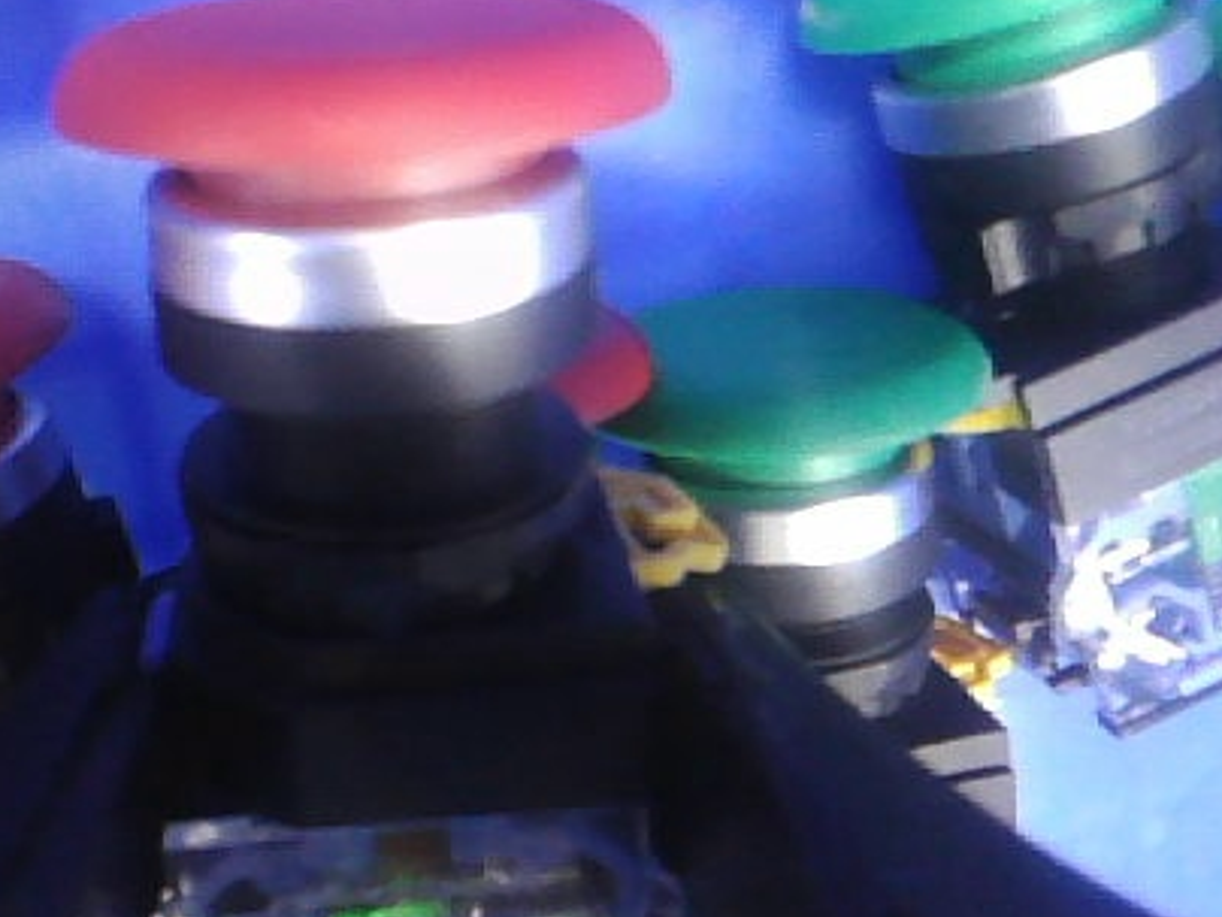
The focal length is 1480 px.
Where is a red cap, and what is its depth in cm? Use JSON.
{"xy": [385, 89], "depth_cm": 8.4}
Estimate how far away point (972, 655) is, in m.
0.16
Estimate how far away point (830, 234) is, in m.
0.16
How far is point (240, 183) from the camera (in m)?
0.09
